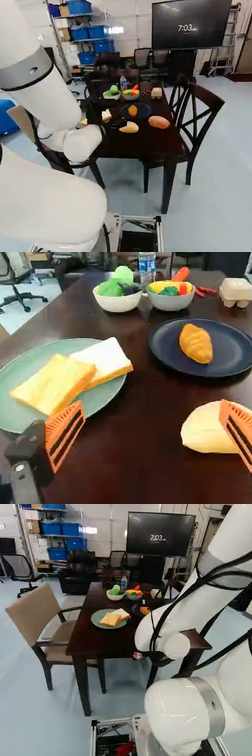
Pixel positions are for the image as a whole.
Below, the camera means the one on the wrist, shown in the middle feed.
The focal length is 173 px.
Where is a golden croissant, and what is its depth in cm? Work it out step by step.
Location: (195, 344)
Edges: (179, 344), (211, 344)
Size in pixels = 211 - 179 = 32 px
True size ≈ 7.4 cm
Distance from the camera = focal length × true size / size in pixels = 173 × 7.4 / 32 = 40.0 cm
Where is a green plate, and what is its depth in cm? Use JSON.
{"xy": [1, 399], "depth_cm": 30.2}
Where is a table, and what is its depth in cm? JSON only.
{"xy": [138, 480], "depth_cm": 21.3}
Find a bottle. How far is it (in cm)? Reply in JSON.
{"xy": [146, 261], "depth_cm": 61.8}
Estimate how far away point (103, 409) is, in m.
0.295
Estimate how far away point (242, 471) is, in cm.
22.0
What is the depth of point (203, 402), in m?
0.305
